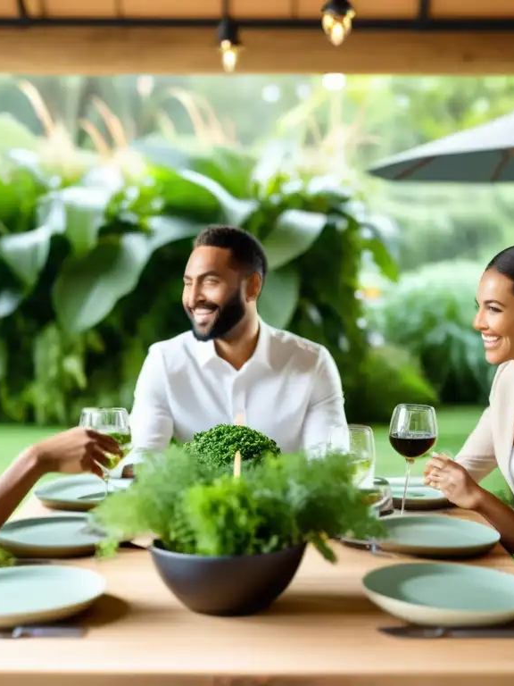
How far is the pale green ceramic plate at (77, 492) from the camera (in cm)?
222.9
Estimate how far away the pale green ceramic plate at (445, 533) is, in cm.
185.2
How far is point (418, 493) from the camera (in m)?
2.219
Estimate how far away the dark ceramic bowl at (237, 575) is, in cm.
140.1
